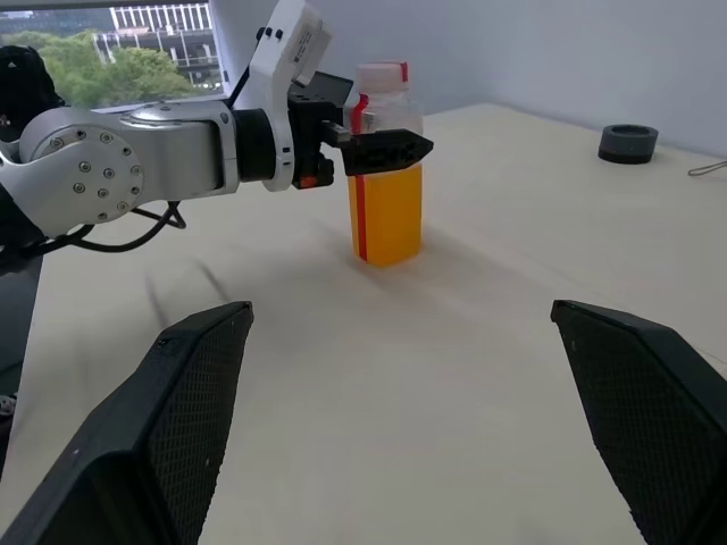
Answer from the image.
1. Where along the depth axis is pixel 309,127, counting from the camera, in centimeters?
32.3 cm
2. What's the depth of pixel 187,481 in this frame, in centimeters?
6.6 cm
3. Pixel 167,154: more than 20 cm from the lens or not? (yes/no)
yes
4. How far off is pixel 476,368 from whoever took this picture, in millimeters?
290 mm
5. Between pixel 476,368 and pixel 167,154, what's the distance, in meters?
0.238 m
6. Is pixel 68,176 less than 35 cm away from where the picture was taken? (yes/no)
yes
